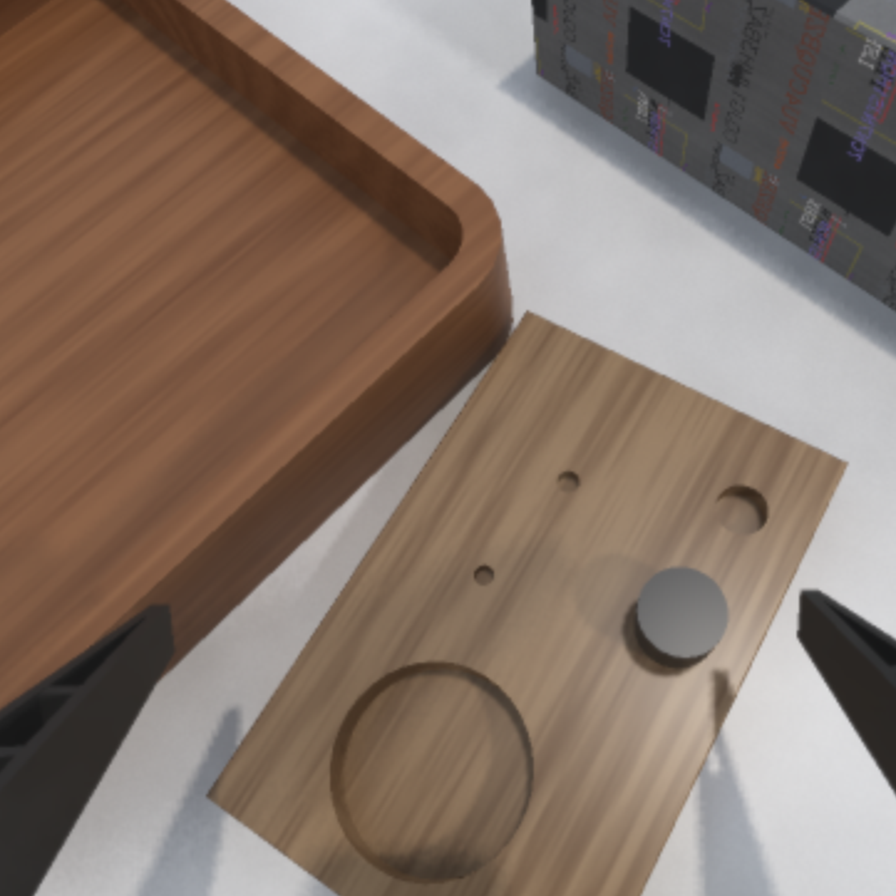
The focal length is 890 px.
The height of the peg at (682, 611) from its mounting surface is 0.014 meters.
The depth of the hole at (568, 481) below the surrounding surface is 0.004 meters.
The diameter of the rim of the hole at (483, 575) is 0.004 meters.
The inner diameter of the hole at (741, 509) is 0.011 meters.
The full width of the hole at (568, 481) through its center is 0.005 meters.
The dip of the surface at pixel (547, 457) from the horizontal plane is 0 deg.
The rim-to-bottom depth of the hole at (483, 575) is 0.004 meters.
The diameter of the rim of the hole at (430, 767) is 0.039 meters.
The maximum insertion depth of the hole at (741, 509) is 0.006 meters.
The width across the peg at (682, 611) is 0.016 meters.
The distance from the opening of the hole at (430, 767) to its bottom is 0.011 meters.
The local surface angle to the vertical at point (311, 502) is 0 deg.
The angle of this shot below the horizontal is 67 deg.
